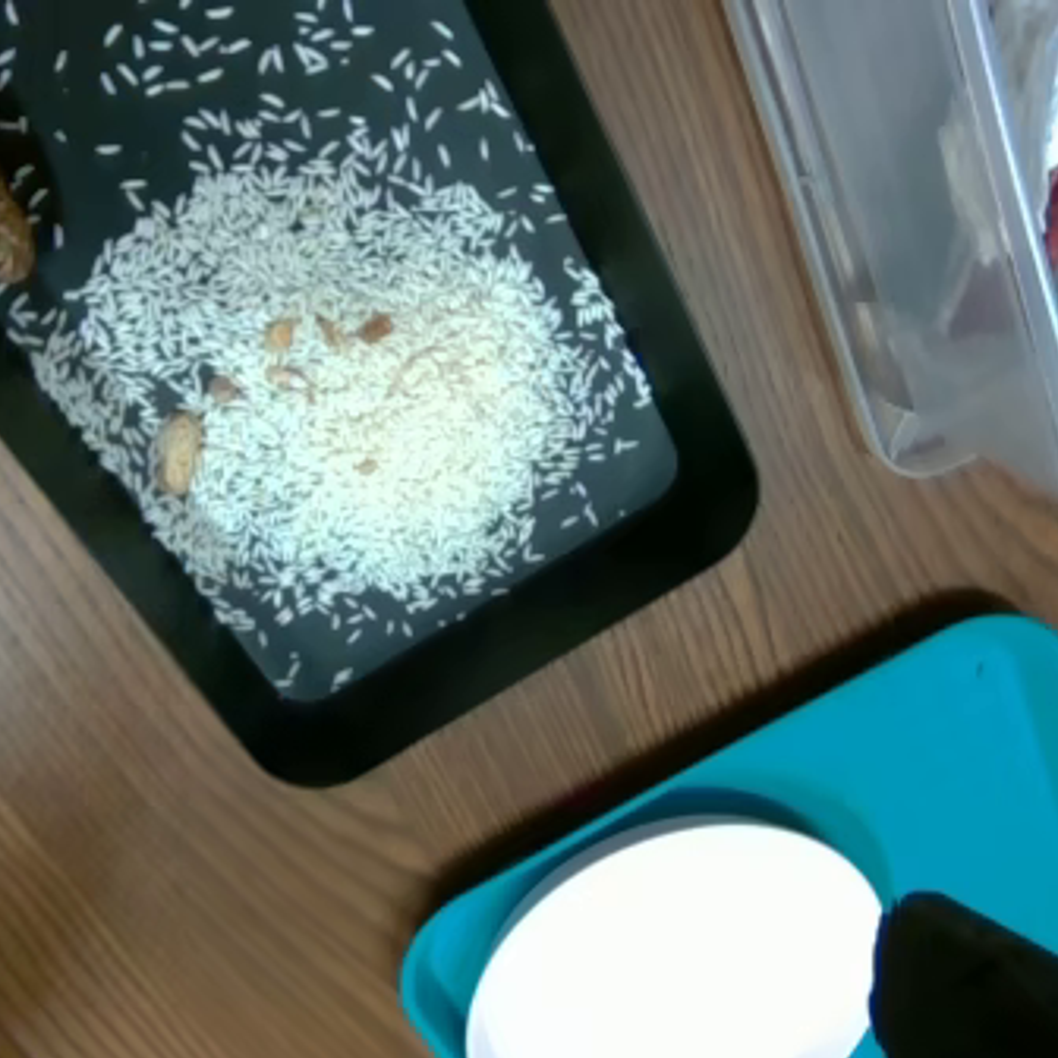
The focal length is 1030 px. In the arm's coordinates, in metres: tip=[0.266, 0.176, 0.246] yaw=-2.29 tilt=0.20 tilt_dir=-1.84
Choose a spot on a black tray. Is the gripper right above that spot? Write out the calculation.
Black tray: at (316, 741)
Going straight down, the gripper lands at: (255, 396)
Offset right in the image ≈ 0.016 m
Offset up in the image ≈ -0.123 m
Image right, in the arm's axes = (cos(yaw), sin(yaw)) = (cos(-2.29), sin(-2.29)) = (-0.659, -0.752)
Image up, in the arm's axes = (-sin(yaw), cos(yaw)) = (0.752, -0.659)
Move = offset right × image right + offset up × image up = 0.016 × (-0.659, -0.752) + (-0.123) × (0.752, -0.659) = (-0.103, 0.069) m
New position = tip + move = (0.266, 0.176) + (-0.103, 0.069) = (0.163, 0.245) m
Distance to move = √((-0.103)² + 0.069²) = 0.124 m
Lined up (within 0.02 m)? 0.124 ≥ 0.02, so no
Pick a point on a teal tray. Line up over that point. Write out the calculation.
Teal tray: at (933, 766)
Going straight down, the gripper lands at: (255, 396)
Offset right in the image ≈ 0.278 m
Offset up in the image ≈ -0.167 m
Image right, in the arm's axes = (cos(yaw), sin(yaw)) = (cos(-2.29), sin(-2.29)) = (-0.659, -0.752)
Image up, in the arm's axes = (-sin(yaw), cos(yaw)) = (0.752, -0.659)
Move = offset right × image right + offset up × image up = 0.278 × (-0.659, -0.752) + (-0.167) × (0.752, -0.659) = (-0.309, -0.099) m
New position = tip + move = (0.266, 0.176) + (-0.309, -0.099) = (-0.043, 0.077) m
Distance to move = √((-0.309)² + (-0.099)²) = 0.324 m
Lined up to begin with (within 0.02 m)? 0.324 ≥ 0.02, so no
